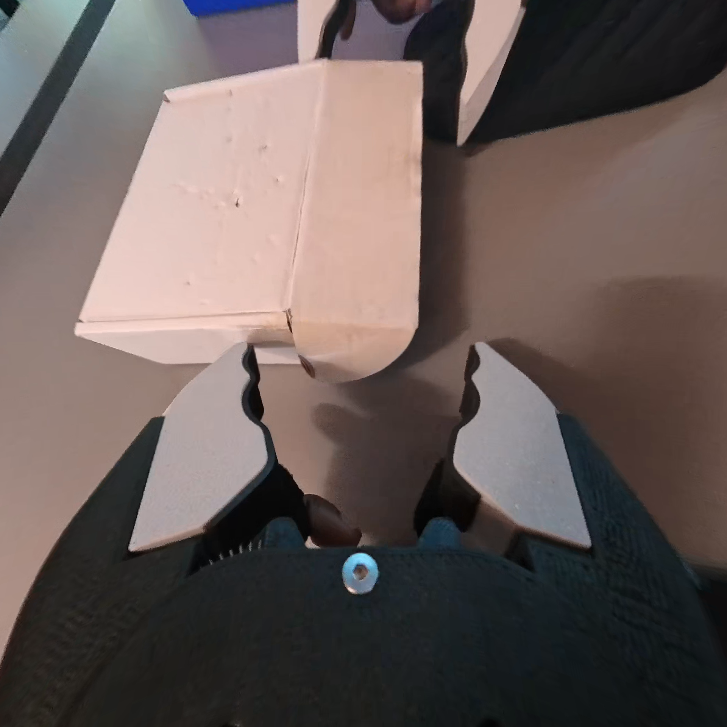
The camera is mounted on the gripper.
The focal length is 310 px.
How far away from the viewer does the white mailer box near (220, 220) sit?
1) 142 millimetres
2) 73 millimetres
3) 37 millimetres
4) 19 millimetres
1
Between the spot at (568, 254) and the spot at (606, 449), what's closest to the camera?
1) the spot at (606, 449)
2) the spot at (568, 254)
1
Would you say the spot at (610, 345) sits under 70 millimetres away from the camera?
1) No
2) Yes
1
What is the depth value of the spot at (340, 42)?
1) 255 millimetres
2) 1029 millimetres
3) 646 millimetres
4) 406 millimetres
1
